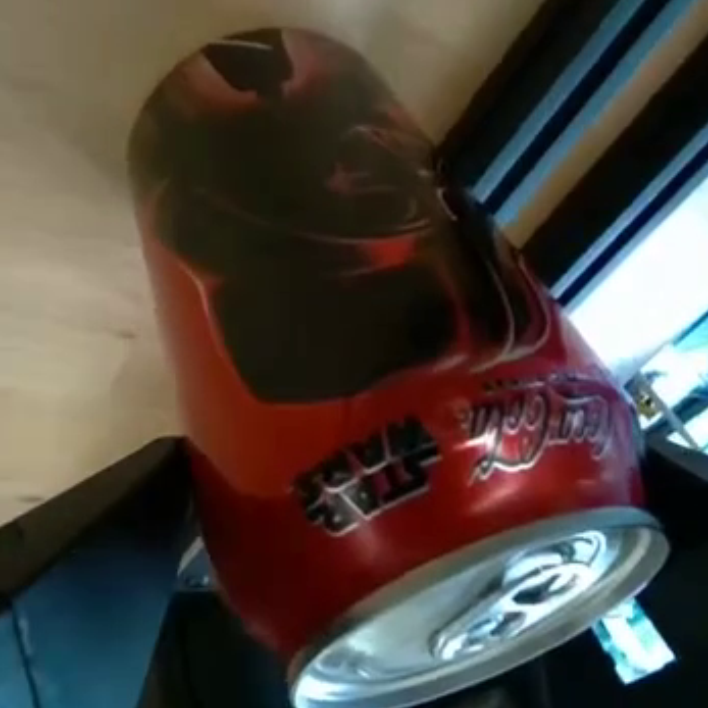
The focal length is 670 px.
Fingertips to the can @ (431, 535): how far?

~1.5 in

